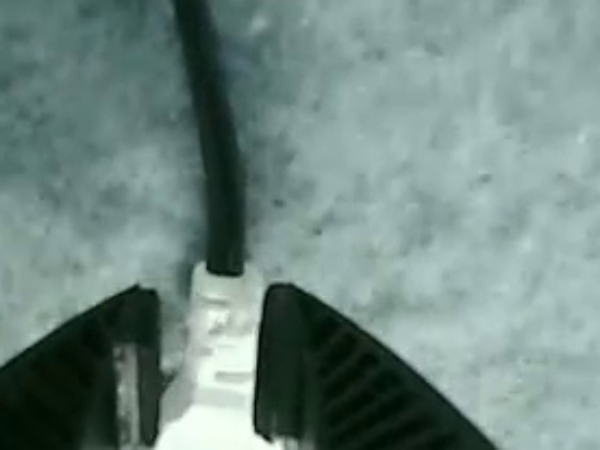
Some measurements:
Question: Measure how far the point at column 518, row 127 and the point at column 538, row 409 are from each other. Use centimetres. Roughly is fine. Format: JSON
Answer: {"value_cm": 5}

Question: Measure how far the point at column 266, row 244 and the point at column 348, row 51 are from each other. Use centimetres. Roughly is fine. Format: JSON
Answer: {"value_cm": 3}

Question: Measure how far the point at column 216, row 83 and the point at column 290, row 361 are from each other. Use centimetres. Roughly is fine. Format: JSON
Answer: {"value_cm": 3}

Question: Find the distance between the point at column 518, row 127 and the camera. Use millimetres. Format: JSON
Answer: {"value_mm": 126}

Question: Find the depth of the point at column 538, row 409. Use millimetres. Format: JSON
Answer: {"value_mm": 150}

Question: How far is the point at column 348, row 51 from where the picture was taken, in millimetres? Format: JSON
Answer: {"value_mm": 120}

